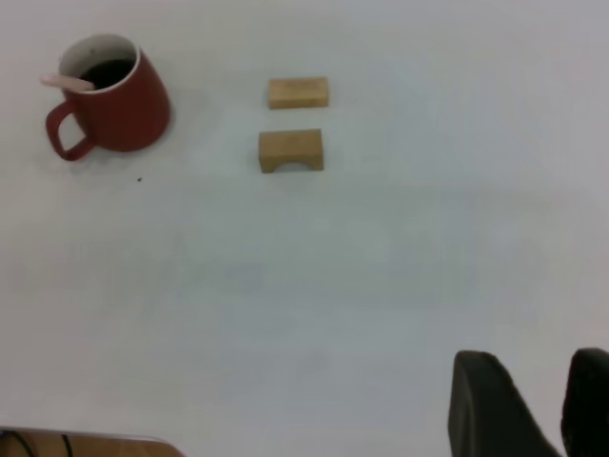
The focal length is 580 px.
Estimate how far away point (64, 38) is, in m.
0.689
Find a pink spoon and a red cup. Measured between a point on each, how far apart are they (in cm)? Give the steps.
Pink spoon: pixel (68, 84), depth ≈ 52.9 cm
Red cup: pixel (124, 106), depth ≈ 55.3 cm
Offset across the image ≈ 4.6 cm
Depth offset = 55.3 - 52.9 = 2.4 cm
Straight-line distance = √(offset across the image² + depth offset²) = √(4.6² + 2.4²) = 5.2 cm
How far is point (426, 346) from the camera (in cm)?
48.5
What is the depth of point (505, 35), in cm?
65.0
